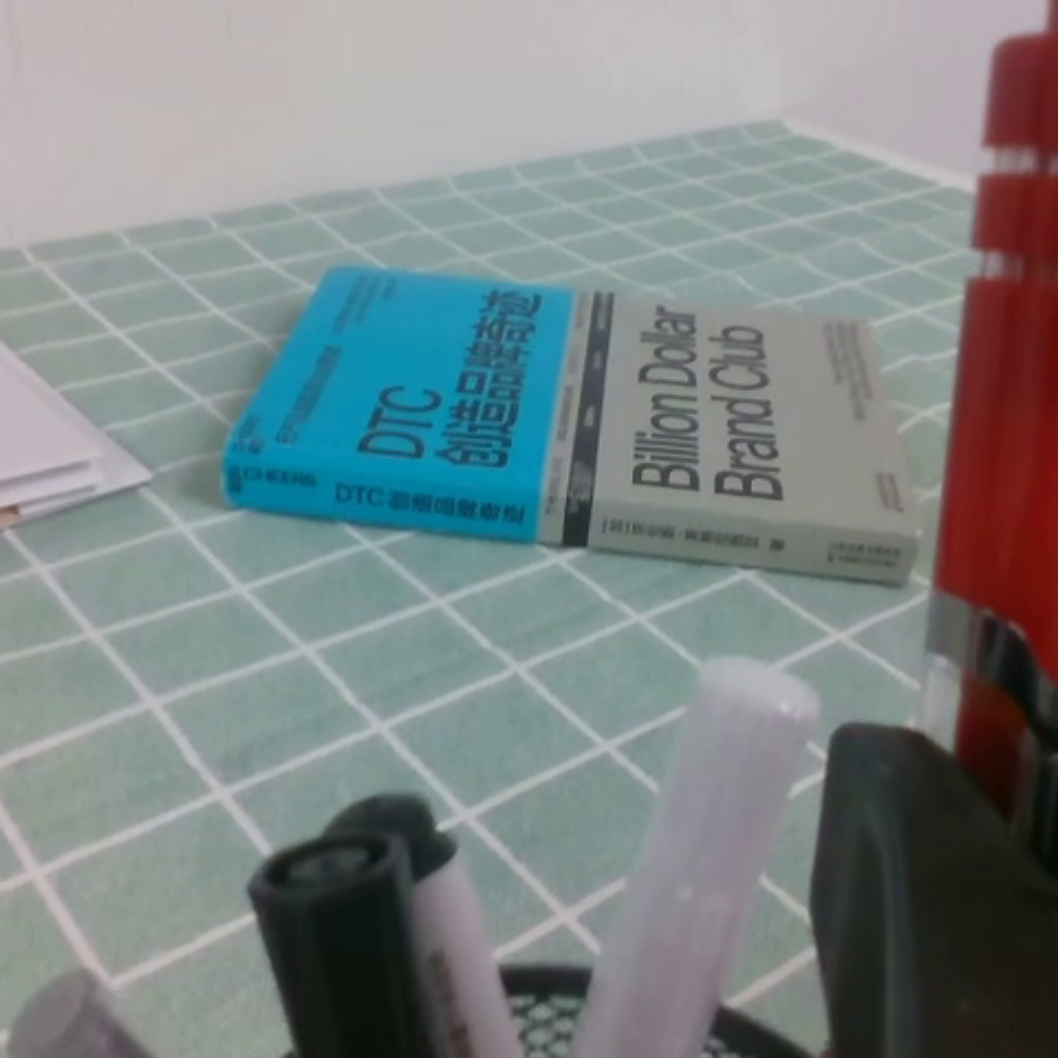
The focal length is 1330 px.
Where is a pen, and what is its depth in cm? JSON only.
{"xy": [329, 898], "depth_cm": 15.3}
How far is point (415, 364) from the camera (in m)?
0.511
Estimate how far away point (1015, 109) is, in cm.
9.8
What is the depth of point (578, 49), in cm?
81.0
